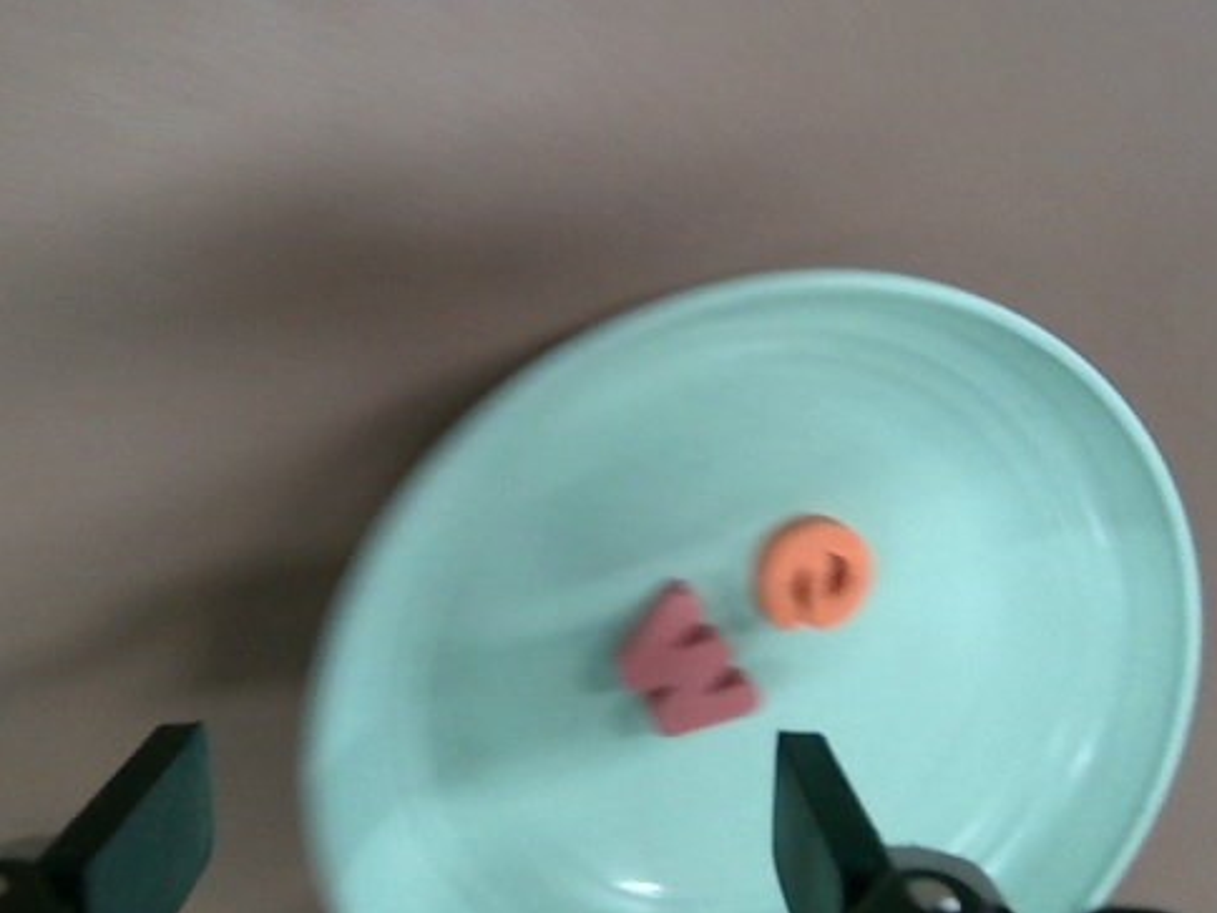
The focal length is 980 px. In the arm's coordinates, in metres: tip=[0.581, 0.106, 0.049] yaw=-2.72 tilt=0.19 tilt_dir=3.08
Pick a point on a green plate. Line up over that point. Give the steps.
Green plate: pixel (986, 773)
Where the gripper would land: (475, 638)
Offset right in the picture ≈ 0.124 m
Offset up in the picture ≈ -0.049 m
Picture right, in the arm's axes = (cos(yaw), sin(yaw)) = (cos(-2.72), sin(-2.72)) = (-0.912, -0.409)
Picture up, in the arm's axes = (-sin(yaw), cos(yaw)) = (0.409, -0.912)
Move = offset right * picture right + offset up * picture up = 0.124 * (-0.912, -0.409) + (-0.049) * (0.409, -0.912) = (-0.133, -0.006) m
Goal = tip + move = (0.581, 0.106) + (-0.133, -0.006) = (0.448, 0.100) m
Length of the move = sqrt((-0.133)^2 + (-0.006)^2) = 0.133 m
Already lined up (within 0.02 m)? 0.133 >= 0.02, so no
